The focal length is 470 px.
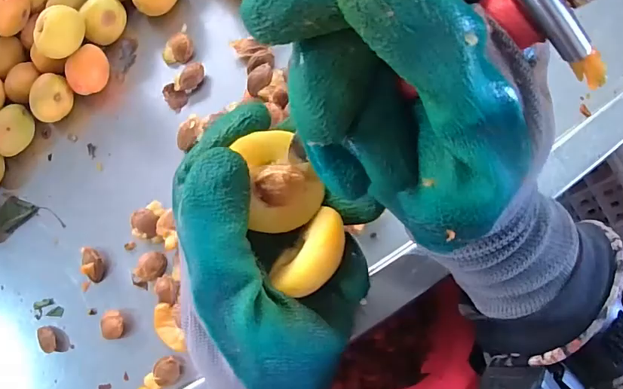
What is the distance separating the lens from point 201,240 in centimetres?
17.7

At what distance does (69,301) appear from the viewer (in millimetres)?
313

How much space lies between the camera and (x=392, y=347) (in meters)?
0.59

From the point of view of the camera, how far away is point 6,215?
335 millimetres

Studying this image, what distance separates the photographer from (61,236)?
0.33m

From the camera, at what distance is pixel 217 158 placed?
18.7 centimetres
